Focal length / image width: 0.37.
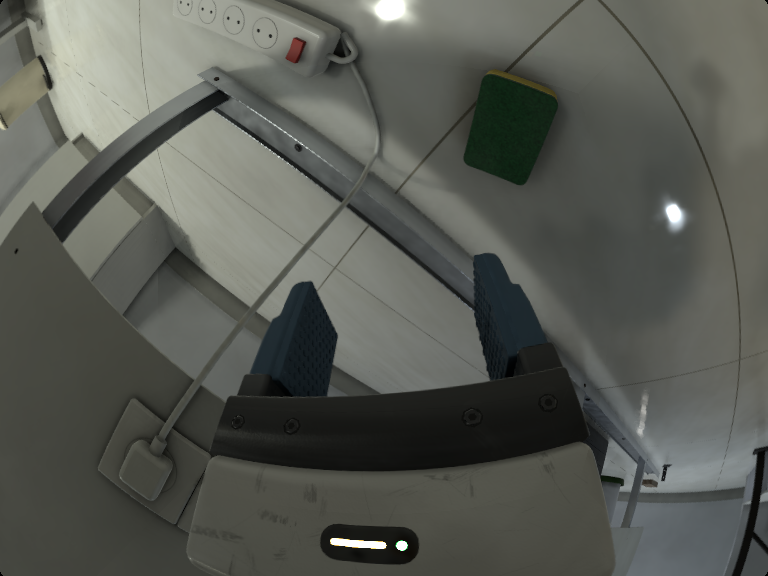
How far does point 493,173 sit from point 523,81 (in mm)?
94

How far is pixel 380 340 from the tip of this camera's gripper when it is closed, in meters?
0.703

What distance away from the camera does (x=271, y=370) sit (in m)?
0.088

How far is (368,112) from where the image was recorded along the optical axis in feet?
0.921

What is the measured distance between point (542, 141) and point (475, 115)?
0.201 feet

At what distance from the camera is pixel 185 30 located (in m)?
0.232

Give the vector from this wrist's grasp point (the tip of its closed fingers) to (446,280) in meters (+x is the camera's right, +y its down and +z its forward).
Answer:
(0.094, -0.018, 0.326)

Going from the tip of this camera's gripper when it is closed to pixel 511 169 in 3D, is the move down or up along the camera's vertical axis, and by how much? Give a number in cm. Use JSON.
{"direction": "up", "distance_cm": 11.4}

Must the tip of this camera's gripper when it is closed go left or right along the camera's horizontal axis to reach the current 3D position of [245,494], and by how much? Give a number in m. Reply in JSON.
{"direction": "left", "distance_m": 0.038}

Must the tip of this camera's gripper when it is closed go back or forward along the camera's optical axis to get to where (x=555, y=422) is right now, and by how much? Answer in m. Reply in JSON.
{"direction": "back", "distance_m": 0.082}

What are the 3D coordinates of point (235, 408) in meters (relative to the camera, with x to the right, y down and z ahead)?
(-0.043, 0.035, 0.070)

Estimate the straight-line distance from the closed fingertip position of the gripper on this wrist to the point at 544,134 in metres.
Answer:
0.191

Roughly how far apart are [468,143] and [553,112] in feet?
0.276

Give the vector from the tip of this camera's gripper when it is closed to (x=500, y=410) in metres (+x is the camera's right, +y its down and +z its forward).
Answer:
(0.019, 0.021, -0.075)

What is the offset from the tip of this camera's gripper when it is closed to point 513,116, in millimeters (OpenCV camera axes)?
(100, -146, 59)

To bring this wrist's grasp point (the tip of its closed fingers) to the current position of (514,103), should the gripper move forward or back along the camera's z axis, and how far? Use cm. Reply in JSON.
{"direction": "forward", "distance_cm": 5.0}

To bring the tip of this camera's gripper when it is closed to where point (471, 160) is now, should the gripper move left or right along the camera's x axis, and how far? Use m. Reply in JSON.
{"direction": "right", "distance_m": 0.076}

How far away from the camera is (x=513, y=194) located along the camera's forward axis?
283 millimetres

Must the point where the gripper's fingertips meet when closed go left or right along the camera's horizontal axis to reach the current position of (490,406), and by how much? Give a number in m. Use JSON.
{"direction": "right", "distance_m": 0.017}

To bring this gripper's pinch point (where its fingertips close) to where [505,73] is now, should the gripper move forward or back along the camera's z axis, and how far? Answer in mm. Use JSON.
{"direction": "forward", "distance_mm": 49}
